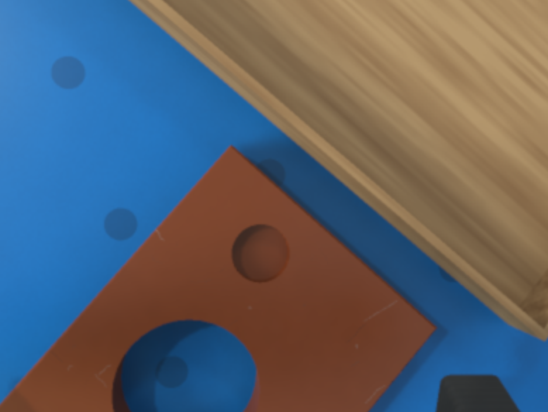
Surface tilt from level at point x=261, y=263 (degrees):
0
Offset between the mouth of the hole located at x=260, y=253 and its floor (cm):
0.3
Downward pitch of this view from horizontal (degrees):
83
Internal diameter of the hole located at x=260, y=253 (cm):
1.3
